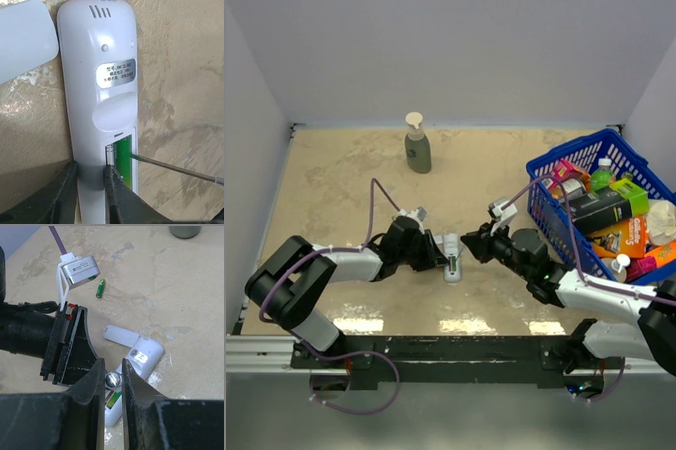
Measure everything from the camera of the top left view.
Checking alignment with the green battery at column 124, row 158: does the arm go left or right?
Right, as far as I can tell.
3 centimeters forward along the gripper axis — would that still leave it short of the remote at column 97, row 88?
No.
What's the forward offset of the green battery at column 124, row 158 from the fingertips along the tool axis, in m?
0.007 meters along the approach axis.
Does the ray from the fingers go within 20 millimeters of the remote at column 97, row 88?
No.
